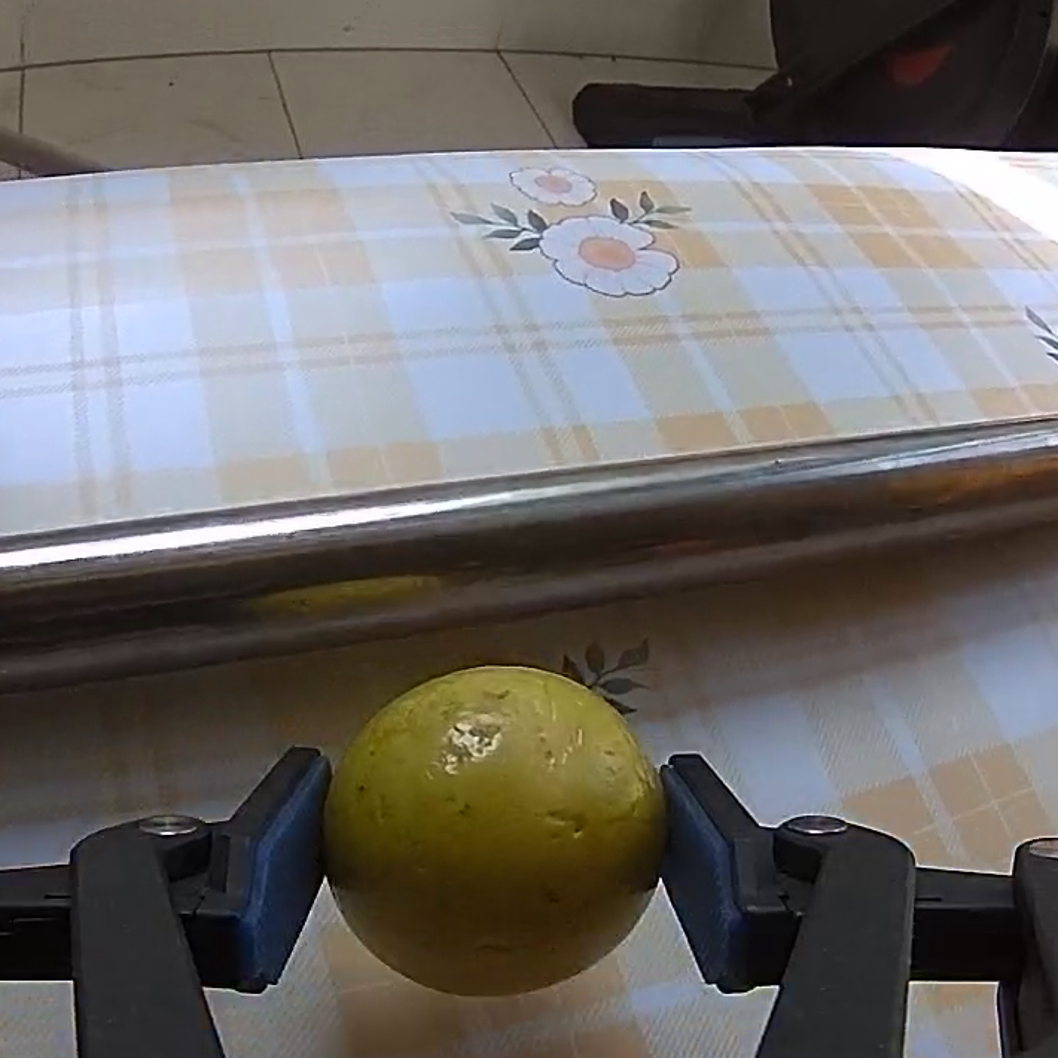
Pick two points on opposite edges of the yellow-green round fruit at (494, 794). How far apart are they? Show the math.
True size ≈ 4.1 cm
Endpoints: (494, 665), (494, 997)
Size in the image = 997 - 665 = 332 px
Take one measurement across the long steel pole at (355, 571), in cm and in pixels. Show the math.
True size ≈ 2.5 cm
Endpoints: (346, 498), (363, 635)
Size in the image = √((363 - 346)² + (635 - 498)²) = 138 px
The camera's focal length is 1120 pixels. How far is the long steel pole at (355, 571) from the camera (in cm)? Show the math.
Distance = focal length × true size / size in the image = 1120 × 2.5 / 138 = 20.3 cm
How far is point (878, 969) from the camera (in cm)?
7.3
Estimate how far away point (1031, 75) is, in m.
0.865
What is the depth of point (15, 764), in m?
0.179
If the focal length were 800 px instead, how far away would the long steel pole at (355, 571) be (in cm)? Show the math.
Distance = focal length × true size / size in the image = 800 × 2.5 / 138 = 14.5 cm
